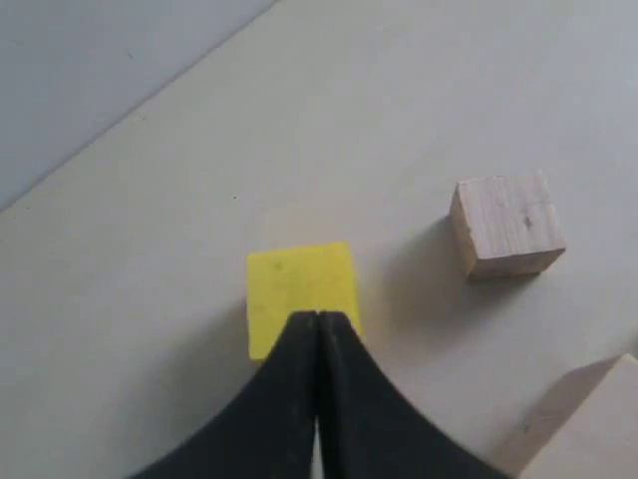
Give a pixel on any large cube, and its distance along the optical axis in inches. Answer in JSON. -> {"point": [587, 428], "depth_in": 8.2}
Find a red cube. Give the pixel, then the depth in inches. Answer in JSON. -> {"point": null, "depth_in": null}
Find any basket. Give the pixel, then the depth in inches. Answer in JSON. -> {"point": null, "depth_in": null}
